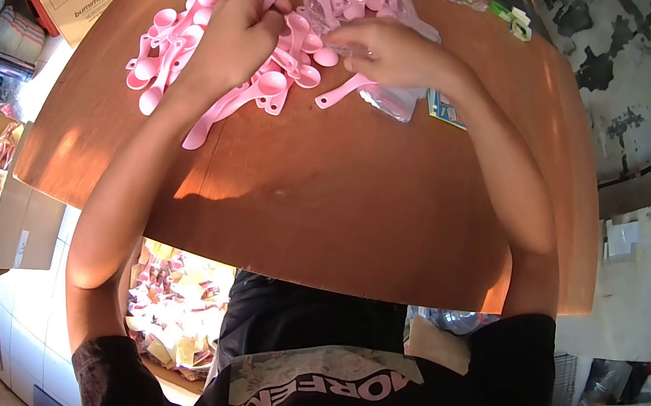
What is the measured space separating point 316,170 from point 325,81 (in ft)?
0.44

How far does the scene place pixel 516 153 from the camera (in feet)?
0.76

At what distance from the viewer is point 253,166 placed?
0.33 metres

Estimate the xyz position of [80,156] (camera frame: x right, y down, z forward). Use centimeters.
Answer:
(-31.9, -5.6, 27.3)

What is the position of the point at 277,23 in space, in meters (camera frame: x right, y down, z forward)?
(-0.037, -0.149, 0.202)

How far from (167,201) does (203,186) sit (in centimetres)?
4.7

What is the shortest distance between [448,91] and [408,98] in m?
0.15

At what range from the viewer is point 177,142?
21.1cm

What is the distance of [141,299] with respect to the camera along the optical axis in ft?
2.74

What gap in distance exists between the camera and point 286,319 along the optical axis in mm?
448

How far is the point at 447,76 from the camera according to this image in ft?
0.76

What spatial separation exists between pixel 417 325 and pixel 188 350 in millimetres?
843

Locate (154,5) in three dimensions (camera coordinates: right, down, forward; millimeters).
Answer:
(-288, -341, 341)

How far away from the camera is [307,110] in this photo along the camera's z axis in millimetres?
359

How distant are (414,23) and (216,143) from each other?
404 mm

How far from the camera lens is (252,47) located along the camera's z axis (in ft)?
0.63

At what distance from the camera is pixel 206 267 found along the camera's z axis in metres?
0.92

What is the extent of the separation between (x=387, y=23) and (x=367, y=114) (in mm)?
145
